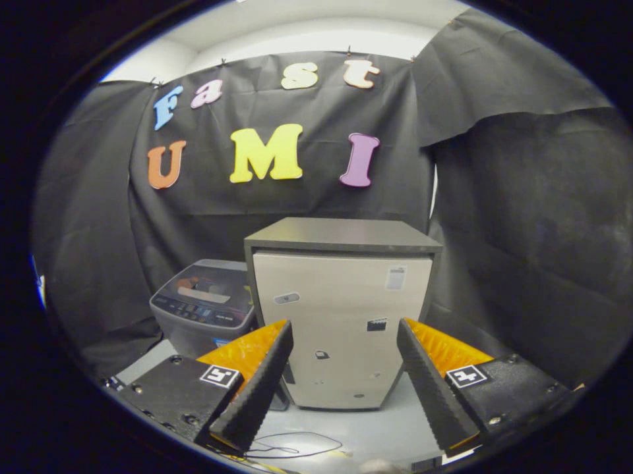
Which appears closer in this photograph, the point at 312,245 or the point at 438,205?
the point at 312,245

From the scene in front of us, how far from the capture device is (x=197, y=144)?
0.92m

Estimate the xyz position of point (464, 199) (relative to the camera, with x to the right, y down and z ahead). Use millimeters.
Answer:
(520, -161, 613)

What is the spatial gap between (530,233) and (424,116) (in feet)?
2.25

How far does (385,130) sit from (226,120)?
0.79 m

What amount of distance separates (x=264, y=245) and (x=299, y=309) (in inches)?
6.76

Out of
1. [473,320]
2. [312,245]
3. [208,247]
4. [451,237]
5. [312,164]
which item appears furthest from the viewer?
[208,247]

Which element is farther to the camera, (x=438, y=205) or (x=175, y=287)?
(x=438, y=205)

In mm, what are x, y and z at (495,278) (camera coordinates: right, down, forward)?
(543, 150, 468)

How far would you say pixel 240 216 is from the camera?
1.02 metres

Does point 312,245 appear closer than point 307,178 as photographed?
Yes

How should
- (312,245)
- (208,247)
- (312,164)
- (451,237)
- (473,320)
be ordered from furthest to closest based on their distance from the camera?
(208,247) > (312,164) > (451,237) > (473,320) > (312,245)

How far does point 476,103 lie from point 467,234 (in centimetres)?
53.4

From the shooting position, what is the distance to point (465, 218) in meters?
0.62

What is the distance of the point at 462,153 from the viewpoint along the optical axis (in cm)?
57.2

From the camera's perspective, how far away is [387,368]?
443mm

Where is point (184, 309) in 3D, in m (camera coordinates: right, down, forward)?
(-0.430, 0.253, 0.539)

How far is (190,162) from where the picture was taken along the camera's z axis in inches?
37.26

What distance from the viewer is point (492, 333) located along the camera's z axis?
0.44 meters

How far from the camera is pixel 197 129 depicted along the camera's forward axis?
89.0 centimetres

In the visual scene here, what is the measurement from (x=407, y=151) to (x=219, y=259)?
3.750 feet

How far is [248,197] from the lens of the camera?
3.181 ft

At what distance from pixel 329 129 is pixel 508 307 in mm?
1054
